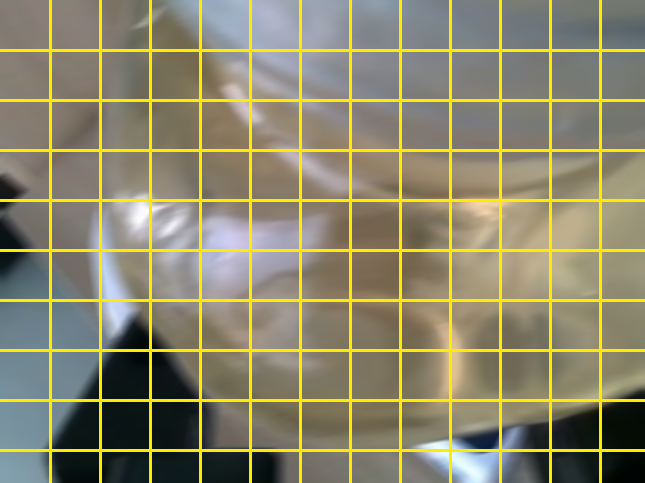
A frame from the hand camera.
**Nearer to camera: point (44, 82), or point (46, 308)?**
point (44, 82)

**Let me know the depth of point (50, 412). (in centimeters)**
125

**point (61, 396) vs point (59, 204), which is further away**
point (61, 396)

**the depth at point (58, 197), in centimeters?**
61

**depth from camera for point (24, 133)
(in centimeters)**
64

